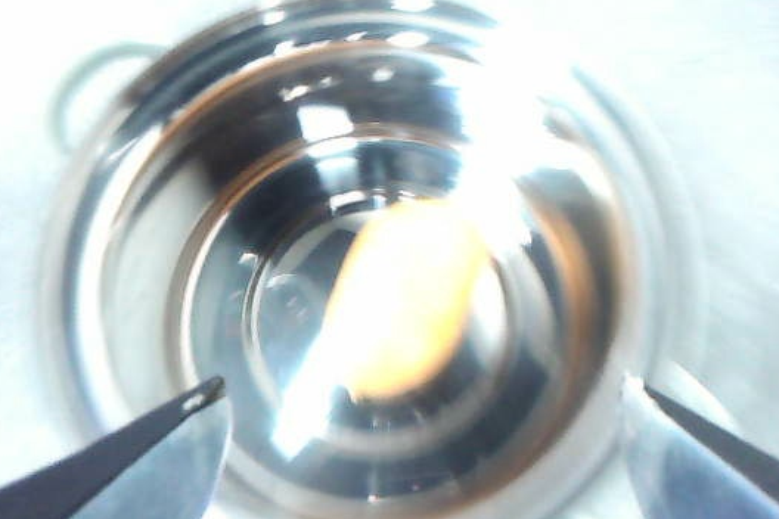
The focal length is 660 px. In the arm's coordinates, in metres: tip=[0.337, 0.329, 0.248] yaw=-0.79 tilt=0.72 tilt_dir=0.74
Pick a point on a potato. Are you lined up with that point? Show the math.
Potato: pixel (403, 300)
Where the gripper would land if lowered vertically: (406, 461)
Error right in the picture ≈ -0.005 m
Error up in the picture ≈ 0.057 m
Picture right, in the arm's axes = (cos(yaw), sin(yaw)) = (cos(-0.79), sin(-0.79)) = (0.704, -0.710)
Picture up, in the arm's axes = (-sin(yaw), cos(yaw)) = (0.710, 0.704)
Move = error right * picture right + error up * picture up = -0.005 * (0.704, -0.710) + 0.057 * (0.710, 0.704) = (0.037, 0.044) m
Target = tip + move = (0.337, 0.329) + (0.037, 0.044) = (0.374, 0.373) m
Length of the move = sqrt(0.037^2 + 0.044^2) = 0.057 m
Lined up (within 0.02 m)? 0.057 >= 0.02, so no
